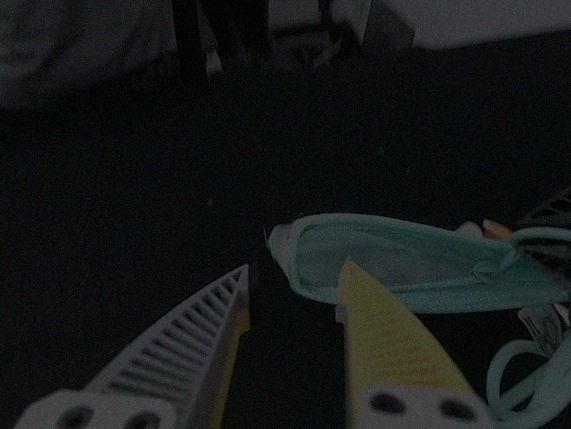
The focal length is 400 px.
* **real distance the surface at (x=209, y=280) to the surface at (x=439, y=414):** 28.5 centimetres
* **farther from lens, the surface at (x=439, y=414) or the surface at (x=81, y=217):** the surface at (x=81, y=217)
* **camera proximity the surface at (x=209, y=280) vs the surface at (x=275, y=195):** the surface at (x=209, y=280)
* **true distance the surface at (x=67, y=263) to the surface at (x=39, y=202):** 8.3 centimetres
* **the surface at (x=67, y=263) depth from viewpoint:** 35.0 centimetres
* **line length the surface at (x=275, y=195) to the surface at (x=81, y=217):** 18.3 centimetres
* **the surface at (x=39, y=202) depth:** 39.1 centimetres
